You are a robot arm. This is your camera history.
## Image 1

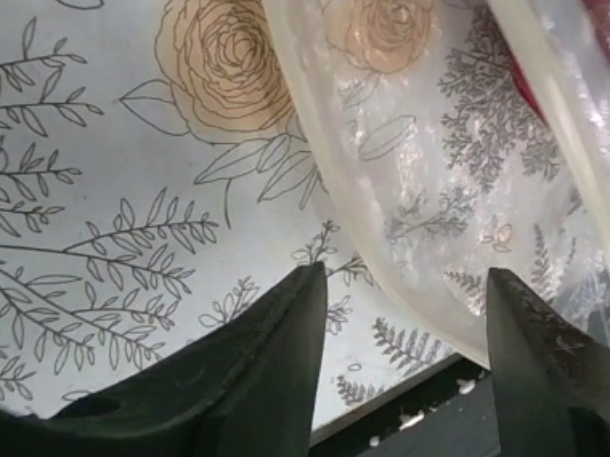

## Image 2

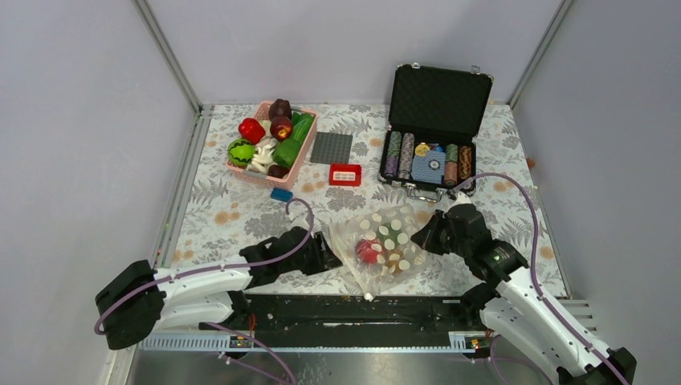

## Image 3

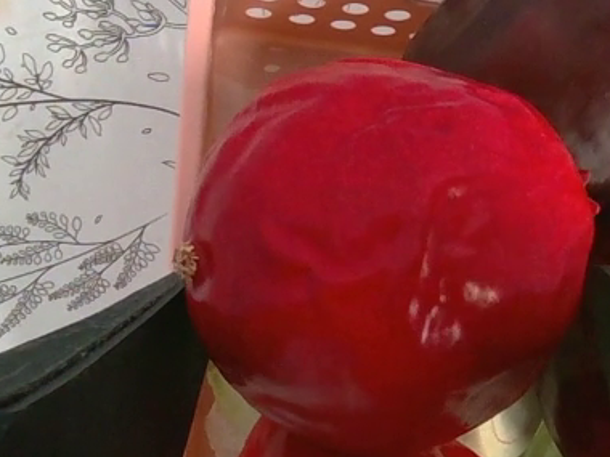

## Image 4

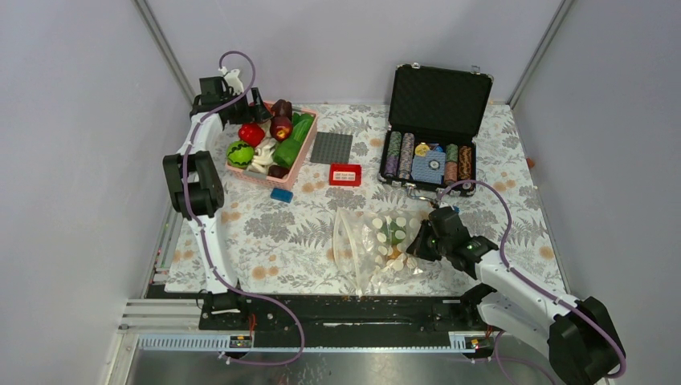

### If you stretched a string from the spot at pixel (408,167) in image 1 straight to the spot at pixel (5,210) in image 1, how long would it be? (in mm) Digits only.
101

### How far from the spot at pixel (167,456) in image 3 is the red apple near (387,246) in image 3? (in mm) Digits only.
60

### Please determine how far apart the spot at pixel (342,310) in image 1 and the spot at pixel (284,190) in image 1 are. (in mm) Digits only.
44

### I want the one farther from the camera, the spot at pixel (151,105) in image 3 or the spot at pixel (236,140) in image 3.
spot at pixel (151,105) in image 3

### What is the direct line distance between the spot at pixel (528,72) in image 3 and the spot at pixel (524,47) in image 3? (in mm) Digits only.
6

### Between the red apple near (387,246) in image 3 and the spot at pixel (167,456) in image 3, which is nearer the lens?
red apple near (387,246) in image 3

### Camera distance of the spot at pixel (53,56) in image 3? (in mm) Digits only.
244

